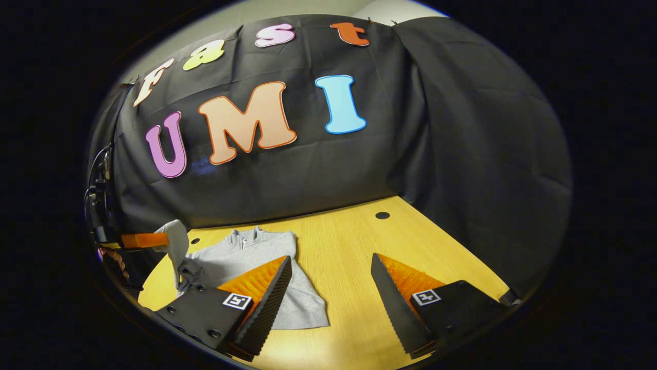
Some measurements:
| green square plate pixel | No green square plate in this image. |
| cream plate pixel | Not in the image. |
